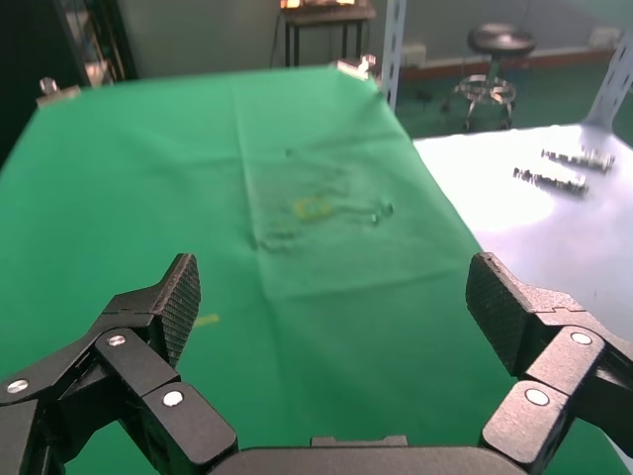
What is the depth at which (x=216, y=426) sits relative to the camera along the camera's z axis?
7.5 centimetres

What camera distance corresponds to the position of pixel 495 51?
2.363 m

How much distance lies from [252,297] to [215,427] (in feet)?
1.325

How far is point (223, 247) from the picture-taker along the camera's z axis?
0.528m

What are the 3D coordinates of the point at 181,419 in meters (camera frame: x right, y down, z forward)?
(-0.024, 0.033, 0.077)

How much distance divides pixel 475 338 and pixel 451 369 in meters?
0.046

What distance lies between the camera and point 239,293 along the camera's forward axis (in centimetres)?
47.8

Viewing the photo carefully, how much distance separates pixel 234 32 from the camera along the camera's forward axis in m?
2.514

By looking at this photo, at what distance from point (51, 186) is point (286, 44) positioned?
2.204 m

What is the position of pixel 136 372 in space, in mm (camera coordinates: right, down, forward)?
(-37, 28, 89)

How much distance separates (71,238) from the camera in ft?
1.761

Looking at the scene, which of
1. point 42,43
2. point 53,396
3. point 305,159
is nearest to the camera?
point 53,396

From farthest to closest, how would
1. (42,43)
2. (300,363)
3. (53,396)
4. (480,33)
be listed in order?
1. (480,33)
2. (42,43)
3. (300,363)
4. (53,396)

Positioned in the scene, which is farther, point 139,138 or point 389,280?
point 139,138

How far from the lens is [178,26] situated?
2.433 meters

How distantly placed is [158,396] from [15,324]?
1.534 feet

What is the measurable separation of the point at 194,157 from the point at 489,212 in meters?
0.501

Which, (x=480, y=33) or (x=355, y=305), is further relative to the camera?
(x=480, y=33)

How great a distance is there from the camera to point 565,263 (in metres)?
0.662

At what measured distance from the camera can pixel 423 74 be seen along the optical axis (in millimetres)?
3106

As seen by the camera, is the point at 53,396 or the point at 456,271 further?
the point at 456,271

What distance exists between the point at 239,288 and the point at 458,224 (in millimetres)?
289

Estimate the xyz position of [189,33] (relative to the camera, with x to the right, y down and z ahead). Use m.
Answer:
(-0.732, -1.175, 2.471)
